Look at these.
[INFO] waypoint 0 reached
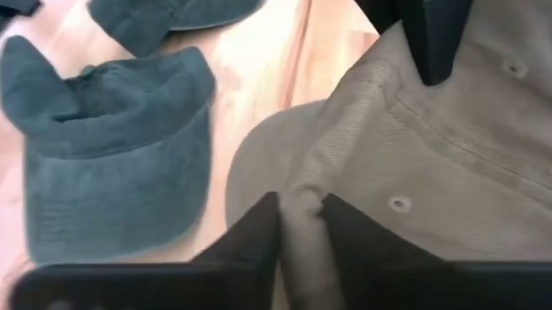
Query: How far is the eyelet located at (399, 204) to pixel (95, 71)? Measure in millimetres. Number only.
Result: 291
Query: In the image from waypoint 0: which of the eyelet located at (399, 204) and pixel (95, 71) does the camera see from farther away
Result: pixel (95, 71)
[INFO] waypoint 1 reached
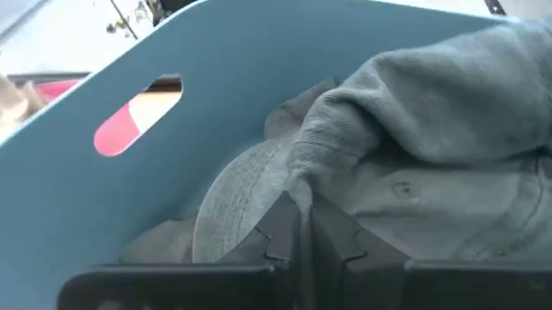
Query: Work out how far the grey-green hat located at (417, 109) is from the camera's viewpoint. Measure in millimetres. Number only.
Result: 121
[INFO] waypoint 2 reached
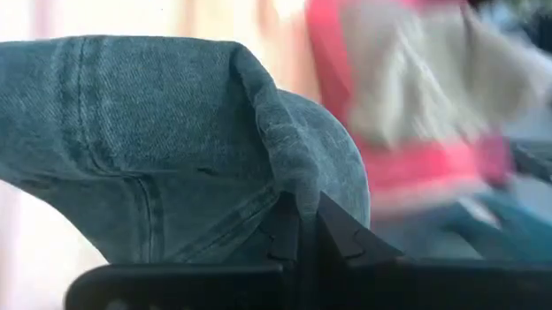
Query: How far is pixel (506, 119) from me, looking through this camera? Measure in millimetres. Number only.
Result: 273
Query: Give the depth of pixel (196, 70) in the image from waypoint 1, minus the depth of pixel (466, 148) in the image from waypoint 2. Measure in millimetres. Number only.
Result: -87
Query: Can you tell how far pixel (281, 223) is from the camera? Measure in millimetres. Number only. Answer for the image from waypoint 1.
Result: 77
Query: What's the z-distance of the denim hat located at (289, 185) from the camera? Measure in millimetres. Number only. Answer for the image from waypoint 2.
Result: 98
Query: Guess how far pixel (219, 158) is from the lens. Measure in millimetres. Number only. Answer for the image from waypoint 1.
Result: 224
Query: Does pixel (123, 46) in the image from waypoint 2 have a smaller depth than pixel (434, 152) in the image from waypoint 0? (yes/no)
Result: yes
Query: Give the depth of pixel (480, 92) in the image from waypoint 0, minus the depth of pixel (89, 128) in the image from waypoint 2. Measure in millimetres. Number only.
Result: 21
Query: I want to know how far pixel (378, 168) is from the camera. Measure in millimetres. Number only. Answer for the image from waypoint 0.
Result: 130
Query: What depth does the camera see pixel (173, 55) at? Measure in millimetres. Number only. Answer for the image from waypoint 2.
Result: 113
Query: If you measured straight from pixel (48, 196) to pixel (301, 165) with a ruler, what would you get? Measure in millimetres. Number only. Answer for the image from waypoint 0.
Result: 200
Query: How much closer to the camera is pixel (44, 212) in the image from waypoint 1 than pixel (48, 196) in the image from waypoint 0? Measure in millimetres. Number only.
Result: 56
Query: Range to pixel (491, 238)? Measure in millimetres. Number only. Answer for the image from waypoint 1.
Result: 110
